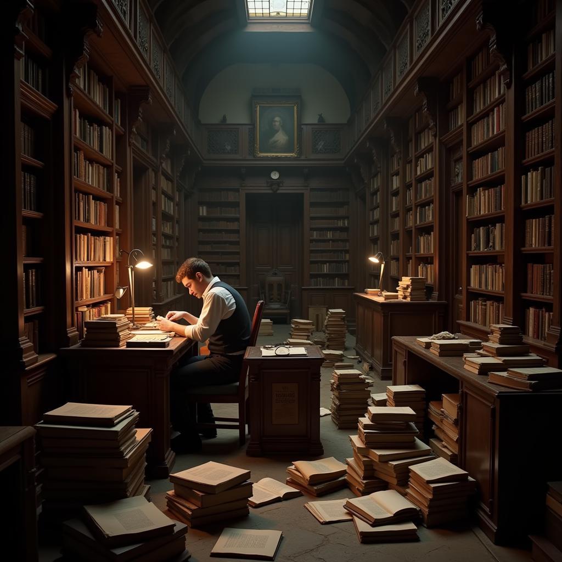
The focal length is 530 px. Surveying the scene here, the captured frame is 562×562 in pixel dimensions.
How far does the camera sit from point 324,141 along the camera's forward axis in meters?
11.2

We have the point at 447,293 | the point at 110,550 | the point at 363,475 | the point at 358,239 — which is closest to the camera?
the point at 110,550

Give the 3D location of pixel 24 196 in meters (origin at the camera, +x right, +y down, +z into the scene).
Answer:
(-1.67, -0.55, 3.48)

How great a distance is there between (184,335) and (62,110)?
5.91ft

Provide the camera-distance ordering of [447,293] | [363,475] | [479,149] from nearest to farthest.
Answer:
1. [363,475]
2. [479,149]
3. [447,293]

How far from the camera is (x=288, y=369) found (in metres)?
3.79

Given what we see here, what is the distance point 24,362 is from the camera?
3.06 meters

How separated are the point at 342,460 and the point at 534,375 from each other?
1620mm

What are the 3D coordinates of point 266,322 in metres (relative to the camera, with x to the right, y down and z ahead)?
(-0.27, 0.79, 10.03)

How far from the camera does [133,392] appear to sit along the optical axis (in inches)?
138

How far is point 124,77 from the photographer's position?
5.38 meters

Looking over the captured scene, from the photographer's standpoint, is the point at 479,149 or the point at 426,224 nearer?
the point at 479,149

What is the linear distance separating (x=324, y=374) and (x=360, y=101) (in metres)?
5.19

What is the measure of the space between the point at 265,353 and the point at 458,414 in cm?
142

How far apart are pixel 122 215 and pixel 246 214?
23.5 feet

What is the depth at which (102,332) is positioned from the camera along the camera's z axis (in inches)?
141

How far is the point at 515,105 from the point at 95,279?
3.75 m

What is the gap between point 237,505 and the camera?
287 cm

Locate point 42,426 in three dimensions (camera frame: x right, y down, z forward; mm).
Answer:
(-1179, 718, 2645)

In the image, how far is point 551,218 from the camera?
379cm

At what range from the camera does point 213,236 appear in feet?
38.4

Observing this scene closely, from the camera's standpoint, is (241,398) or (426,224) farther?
(426,224)

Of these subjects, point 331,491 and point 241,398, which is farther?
point 241,398
